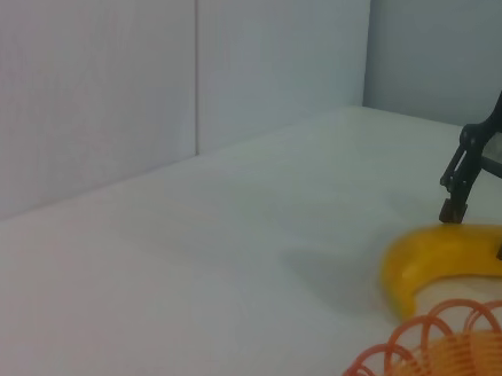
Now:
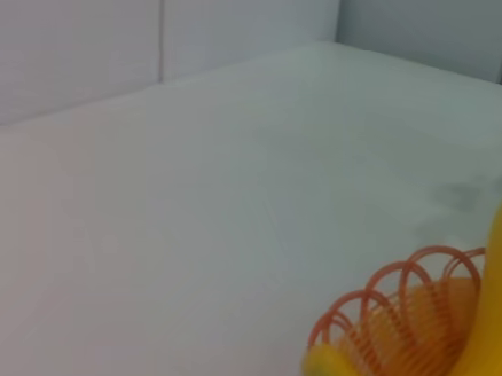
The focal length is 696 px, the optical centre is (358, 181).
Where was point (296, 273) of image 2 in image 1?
[326, 332]
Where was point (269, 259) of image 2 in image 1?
[300, 320]
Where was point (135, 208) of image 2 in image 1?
[173, 275]
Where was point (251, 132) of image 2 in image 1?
[281, 197]
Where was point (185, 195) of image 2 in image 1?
[219, 261]
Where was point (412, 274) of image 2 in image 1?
[437, 329]
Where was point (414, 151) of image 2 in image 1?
[439, 208]
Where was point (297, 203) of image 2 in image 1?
[326, 264]
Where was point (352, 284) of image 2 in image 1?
[380, 341]
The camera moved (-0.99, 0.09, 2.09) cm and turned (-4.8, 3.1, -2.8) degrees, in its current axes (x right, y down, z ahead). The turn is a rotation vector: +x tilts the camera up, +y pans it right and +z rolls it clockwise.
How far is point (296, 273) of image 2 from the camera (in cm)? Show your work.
In image 1: (326, 332)
Lens distortion: small
Without the rotation = (326, 332) rotated by (4.8, -3.1, 2.8) degrees = (283, 270)
Shift in x = 283 - 296 = -13 px
Pixels from centre = 283 - 358 = -75 px
Depth = (focal length * move right - pixels from centre * move ahead) / shift = (696 * (-0.99) - (-75) * 2.09) / (-13) = (-689.04 - (-156.75)) / (-13) = -532.29 / (-13) = 40.9 cm
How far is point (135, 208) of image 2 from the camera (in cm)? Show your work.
In image 1: (173, 275)
Lens distortion: small
Without the rotation = (173, 275) rotated by (4.8, -3.1, 2.8) degrees = (131, 207)
Shift in x = 131 - 135 = -4 px, too small to triangulate
Depth by eye ~ 45.3 cm
